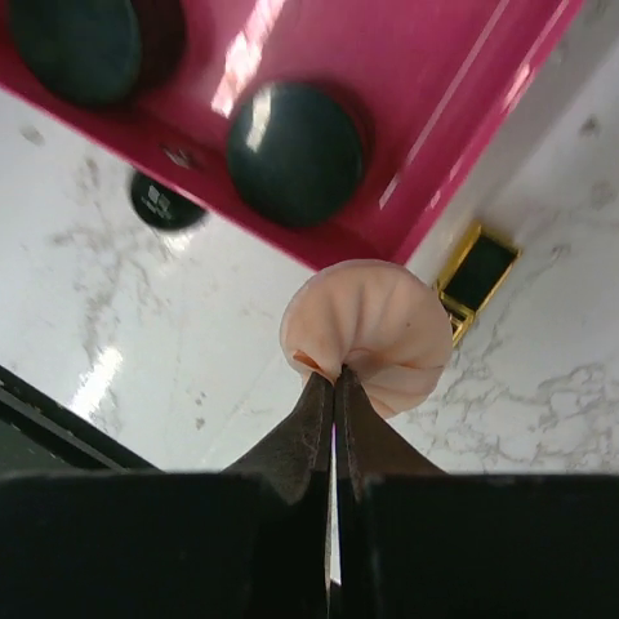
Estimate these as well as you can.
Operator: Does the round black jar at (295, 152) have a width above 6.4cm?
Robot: No.
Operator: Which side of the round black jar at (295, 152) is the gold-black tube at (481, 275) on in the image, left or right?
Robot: right
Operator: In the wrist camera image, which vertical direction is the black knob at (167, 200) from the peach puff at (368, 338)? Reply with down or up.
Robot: up
